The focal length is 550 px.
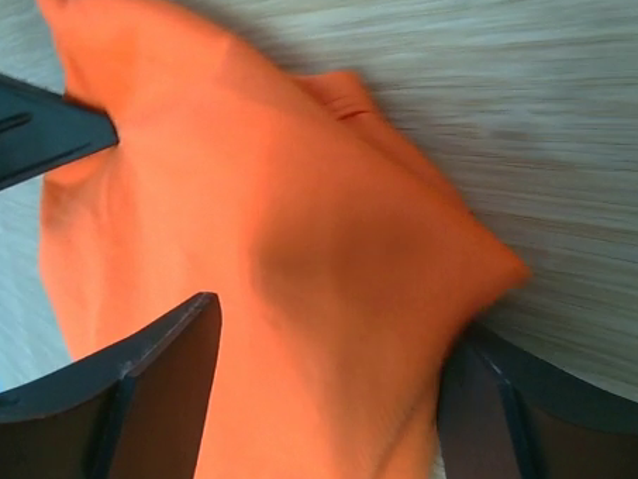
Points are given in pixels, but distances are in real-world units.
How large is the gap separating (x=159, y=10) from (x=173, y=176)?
0.180 ft

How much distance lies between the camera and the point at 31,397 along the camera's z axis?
0.077 metres

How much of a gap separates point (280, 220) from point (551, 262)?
0.069m

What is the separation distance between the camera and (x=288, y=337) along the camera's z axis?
0.152 metres

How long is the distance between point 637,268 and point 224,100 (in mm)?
118

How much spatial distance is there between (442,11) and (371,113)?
1.16 inches

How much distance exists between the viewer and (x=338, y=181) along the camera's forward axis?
137mm

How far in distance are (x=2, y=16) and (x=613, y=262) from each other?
1.254 ft

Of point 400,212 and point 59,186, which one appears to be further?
point 59,186

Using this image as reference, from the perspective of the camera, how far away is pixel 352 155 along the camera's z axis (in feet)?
0.445

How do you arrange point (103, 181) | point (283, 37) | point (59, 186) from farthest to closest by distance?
point (59, 186) > point (103, 181) > point (283, 37)

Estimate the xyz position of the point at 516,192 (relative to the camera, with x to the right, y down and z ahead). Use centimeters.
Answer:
(4.5, -1.1, 12.5)

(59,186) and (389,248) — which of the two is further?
(59,186)

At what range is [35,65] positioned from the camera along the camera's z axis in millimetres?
327

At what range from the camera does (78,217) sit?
0.249m

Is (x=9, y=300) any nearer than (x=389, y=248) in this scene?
No

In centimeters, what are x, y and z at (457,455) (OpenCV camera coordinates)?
(2.9, 4.5, 11.3)

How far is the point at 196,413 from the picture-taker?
0.125m

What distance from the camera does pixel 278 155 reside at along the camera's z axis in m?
0.149

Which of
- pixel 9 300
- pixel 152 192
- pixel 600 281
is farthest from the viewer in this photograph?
pixel 9 300

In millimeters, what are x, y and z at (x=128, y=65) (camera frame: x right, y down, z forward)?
(-69, -64, 202)

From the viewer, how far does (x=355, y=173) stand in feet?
0.442
